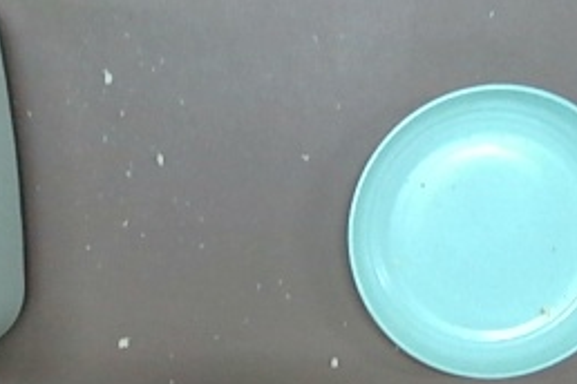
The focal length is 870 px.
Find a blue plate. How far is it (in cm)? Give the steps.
Pixel: (495, 224)
Endpoints: (495, 85), (495, 376)
Size in the image = 376 - 85 = 291 px
Physical size: about 19.7 cm
Depth = focal length * physical size / size in the image = 870 * 19.7 / 291 = 58.9 cm
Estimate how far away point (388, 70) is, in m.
0.58
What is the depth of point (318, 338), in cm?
61.7
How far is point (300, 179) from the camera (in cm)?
59.8
